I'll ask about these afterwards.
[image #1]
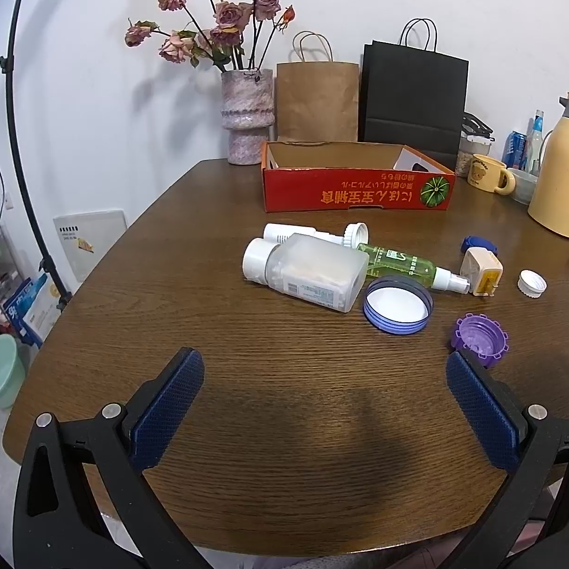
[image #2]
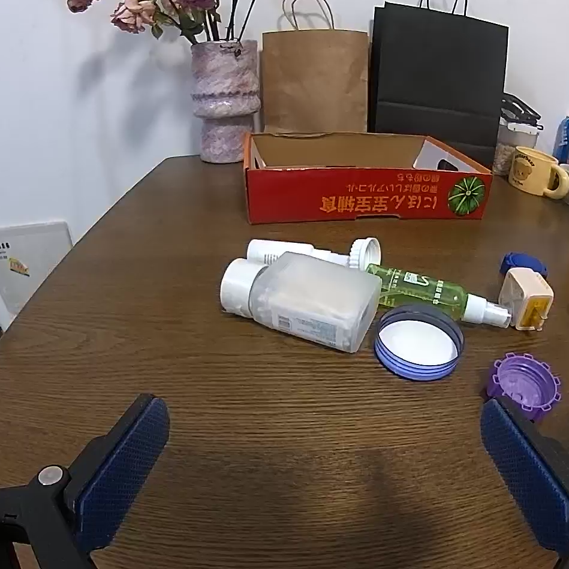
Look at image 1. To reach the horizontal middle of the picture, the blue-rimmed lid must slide left.
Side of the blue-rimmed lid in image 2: right.
